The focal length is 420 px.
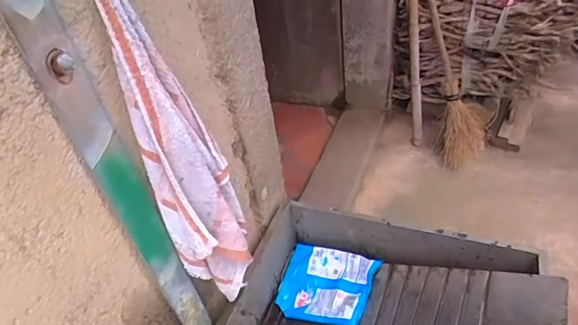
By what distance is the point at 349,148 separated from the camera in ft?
7.130

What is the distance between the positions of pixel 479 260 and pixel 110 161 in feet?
2.431

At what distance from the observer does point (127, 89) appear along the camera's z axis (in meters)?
0.491

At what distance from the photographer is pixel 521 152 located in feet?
7.066

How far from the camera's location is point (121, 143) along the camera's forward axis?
519 mm

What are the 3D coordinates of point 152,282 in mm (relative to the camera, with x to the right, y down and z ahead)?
(-197, 173, 630)

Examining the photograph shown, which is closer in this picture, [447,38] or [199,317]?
[199,317]

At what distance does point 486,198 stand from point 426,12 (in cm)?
91.5

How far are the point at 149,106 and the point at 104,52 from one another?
75 mm

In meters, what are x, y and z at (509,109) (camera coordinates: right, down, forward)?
(1.224, -0.295, 2.279)

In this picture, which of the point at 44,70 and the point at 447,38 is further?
the point at 447,38

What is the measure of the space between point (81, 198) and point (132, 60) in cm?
16.3

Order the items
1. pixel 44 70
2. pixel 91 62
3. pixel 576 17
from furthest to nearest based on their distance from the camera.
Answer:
pixel 576 17 → pixel 91 62 → pixel 44 70

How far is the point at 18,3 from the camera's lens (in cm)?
36.3

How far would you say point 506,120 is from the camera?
2.246 metres

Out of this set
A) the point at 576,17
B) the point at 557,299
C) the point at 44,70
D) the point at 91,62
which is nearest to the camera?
the point at 44,70

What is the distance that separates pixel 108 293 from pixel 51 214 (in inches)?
5.84

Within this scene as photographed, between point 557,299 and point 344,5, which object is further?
point 344,5

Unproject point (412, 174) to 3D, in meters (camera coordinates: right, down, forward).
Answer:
(0.615, 0.059, 2.090)

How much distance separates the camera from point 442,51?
2051 millimetres

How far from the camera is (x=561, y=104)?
8.026 feet

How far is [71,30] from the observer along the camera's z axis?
0.421m

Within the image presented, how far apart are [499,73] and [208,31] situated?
75.47 inches
